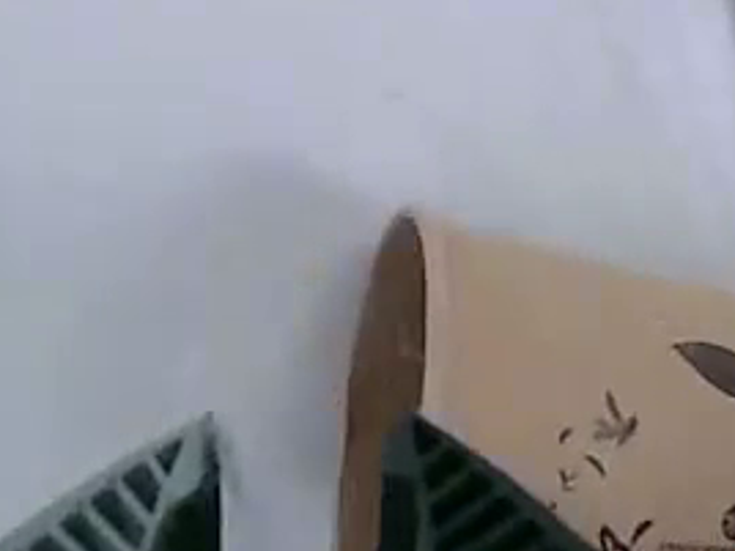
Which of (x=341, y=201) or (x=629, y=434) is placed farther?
(x=341, y=201)

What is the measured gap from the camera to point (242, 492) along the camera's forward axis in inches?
9.57

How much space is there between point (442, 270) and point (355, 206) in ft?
0.151

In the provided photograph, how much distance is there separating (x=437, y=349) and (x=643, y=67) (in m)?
0.071

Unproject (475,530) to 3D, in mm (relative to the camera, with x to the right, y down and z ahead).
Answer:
(10, 24, 120)

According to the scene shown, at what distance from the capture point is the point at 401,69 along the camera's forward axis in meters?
0.207

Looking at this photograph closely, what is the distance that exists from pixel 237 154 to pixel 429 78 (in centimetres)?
3.5

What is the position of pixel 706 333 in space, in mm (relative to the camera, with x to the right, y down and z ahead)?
(48, 8, 182)

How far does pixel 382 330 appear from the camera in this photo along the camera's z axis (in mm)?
220

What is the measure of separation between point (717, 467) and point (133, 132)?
10.5 centimetres

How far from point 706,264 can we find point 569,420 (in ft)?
0.230

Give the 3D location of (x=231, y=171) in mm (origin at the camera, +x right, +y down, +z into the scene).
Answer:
(-23, -18, 212)

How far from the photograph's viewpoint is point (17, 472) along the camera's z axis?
23.7 cm

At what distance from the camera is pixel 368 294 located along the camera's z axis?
224 mm

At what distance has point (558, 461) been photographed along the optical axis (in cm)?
16.6

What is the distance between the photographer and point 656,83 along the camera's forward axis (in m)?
0.210

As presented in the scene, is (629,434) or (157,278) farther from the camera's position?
(157,278)

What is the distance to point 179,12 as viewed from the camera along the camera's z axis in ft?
0.653

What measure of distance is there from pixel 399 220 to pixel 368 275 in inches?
0.59

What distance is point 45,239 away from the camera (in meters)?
0.216
